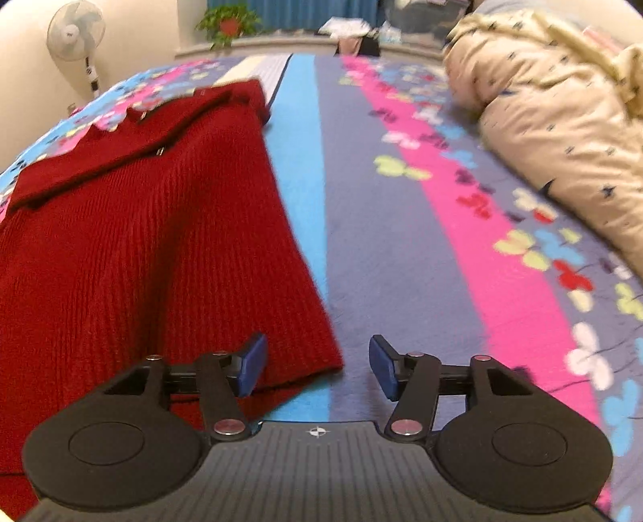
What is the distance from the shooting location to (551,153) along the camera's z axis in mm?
330

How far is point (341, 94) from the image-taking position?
2.108ft

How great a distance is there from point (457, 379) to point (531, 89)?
0.520 metres

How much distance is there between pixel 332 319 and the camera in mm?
210

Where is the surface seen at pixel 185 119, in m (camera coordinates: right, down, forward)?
(-0.195, -0.219, 0.370)

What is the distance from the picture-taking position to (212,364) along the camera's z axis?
0.087 meters

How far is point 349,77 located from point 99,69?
180.3 cm

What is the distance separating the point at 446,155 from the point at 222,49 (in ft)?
5.673

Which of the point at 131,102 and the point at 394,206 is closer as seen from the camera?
the point at 394,206

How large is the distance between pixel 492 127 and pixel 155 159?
557 millimetres

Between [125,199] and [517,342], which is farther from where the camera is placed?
[125,199]

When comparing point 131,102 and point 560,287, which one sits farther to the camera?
point 131,102

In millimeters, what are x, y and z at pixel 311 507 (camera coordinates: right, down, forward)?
(-1, 38, 37)

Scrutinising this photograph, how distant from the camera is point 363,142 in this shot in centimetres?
43.4

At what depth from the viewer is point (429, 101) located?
0.675m

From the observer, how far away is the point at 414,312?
8.54 inches

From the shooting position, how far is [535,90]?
0.331 metres
